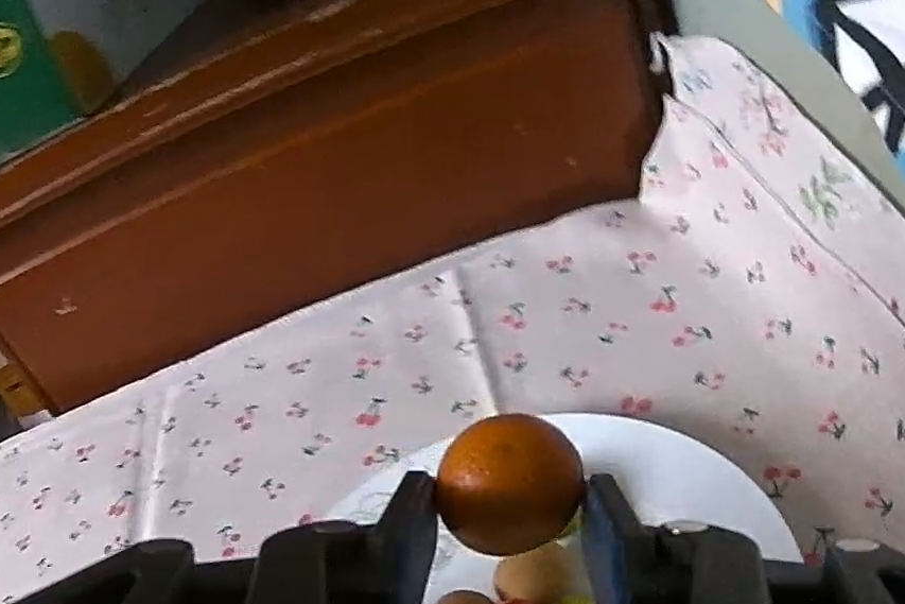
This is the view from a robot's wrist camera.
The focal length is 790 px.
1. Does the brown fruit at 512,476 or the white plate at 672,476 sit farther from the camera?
The white plate is the more distant one.
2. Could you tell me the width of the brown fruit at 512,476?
Roughly 2.6 cm.
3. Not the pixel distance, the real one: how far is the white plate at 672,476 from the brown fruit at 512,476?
Approximately 16.6 cm.
